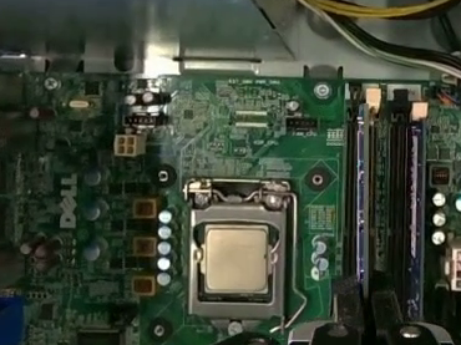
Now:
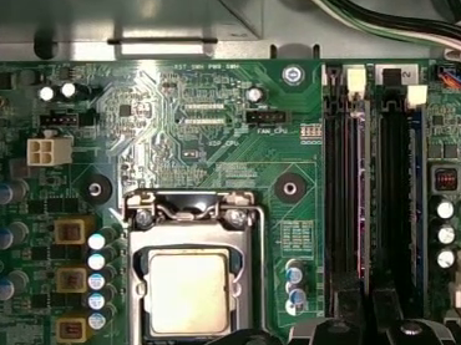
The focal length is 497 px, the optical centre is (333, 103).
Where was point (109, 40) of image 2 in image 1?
[174, 57]
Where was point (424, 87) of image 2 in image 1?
[425, 104]
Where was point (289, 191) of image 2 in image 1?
[317, 181]
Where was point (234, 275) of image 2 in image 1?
[272, 246]
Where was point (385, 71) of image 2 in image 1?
[395, 90]
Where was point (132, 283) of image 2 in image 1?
[191, 250]
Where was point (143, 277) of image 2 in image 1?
[201, 245]
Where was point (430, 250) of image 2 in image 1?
[426, 231]
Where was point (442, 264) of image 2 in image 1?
[436, 242]
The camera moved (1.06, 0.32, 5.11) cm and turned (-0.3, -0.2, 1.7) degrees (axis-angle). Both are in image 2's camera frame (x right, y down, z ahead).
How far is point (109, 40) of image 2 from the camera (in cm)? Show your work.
In image 1: (174, 57)
Lens distortion: small
With the camera's turn undone = (174, 57) rotated by (0.3, 0.2, -1.7) degrees = (175, 59)
Shift in x = 175 - 109 = 66 px
Pixels from centre = 175 - 333 = -158 px
Depth = (focal length × move right - pixels from centre × move ahead) / shift = (497 × 1.06 - (-158) × 5.11) / 66 = (526.82 - (-807.38)) / 66 = 1334.2 / 66 = 20.2 cm
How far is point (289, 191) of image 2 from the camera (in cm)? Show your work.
In image 1: (317, 181)
Lens distortion: small
With the camera's turn undone = (317, 181) rotated by (0.3, 0.2, -1.7) degrees = (321, 179)
Shift in x = 321 - 289 = 32 px
Pixels from centre = 321 - 333 = -12 px
Depth = (focal length × move right - pixels from centre × move ahead) / shift = (497 × 1.06 - (-12) × 5.11) / 32 = (526.82 - (-61.32)) / 32 = 588.14 / 32 = 18.4 cm
